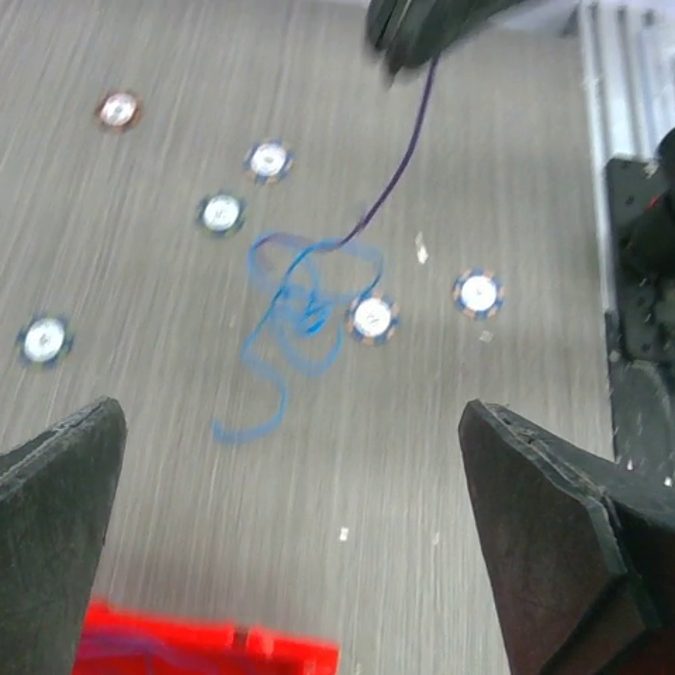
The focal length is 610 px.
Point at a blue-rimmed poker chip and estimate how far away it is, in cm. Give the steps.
Pixel: (477, 287)
Opposite edges: (453, 294), (504, 294)
Size in pixels = 504 - 453 = 51 px
True size ≈ 4.1 cm
Distance = focal length * true size / size in pixels = 610 * 4.1 / 51 = 49.0 cm
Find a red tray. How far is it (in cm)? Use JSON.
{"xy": [137, 643], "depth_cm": 30.4}
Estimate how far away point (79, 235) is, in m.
0.479
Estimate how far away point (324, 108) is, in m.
0.554
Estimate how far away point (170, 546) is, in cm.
39.2
